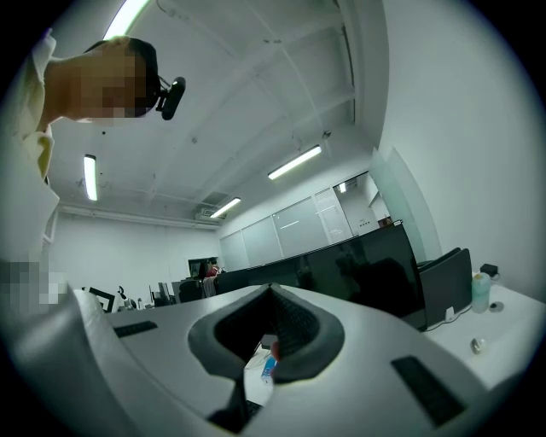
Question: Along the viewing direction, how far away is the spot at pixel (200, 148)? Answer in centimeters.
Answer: 206.1 cm.

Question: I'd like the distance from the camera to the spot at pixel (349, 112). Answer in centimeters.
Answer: 209.1 cm.

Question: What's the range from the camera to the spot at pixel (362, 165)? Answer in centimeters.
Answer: 220.4 cm.

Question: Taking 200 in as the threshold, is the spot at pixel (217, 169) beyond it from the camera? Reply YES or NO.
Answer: NO.

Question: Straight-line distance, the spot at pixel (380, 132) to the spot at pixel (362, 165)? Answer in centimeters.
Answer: 74.2 cm.

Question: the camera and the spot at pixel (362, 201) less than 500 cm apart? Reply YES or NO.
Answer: YES.

